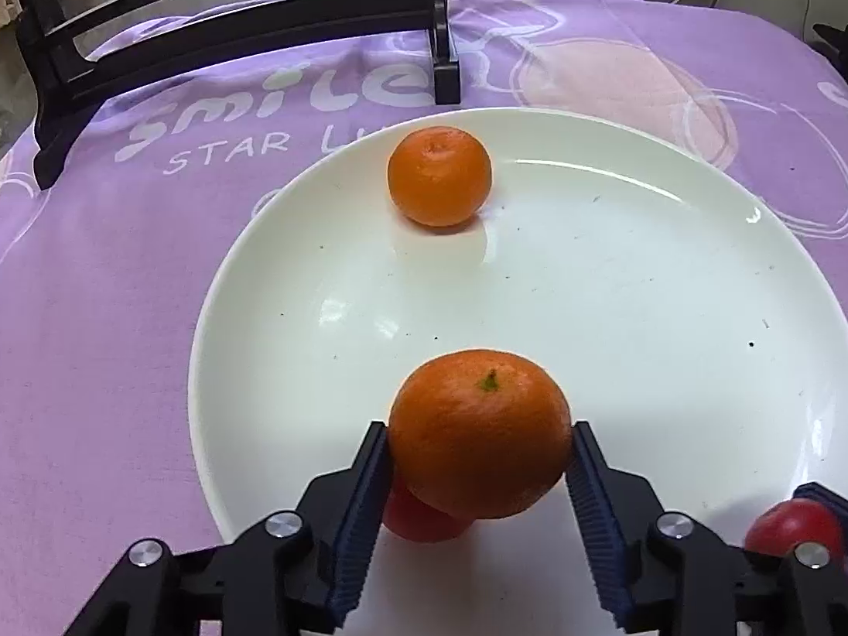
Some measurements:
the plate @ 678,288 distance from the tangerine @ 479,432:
14 centimetres
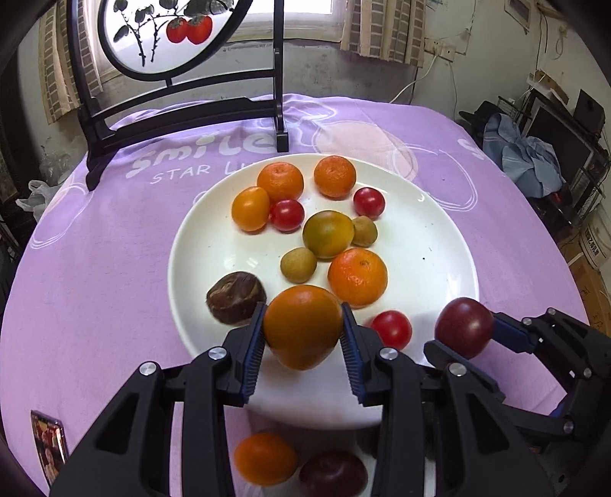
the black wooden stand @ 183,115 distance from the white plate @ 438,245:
41 centimetres
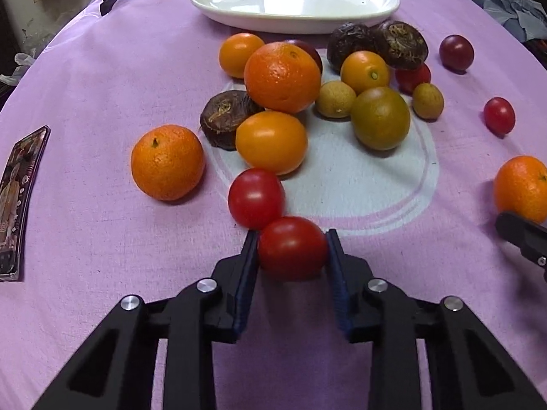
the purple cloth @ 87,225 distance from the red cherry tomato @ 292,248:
14 centimetres
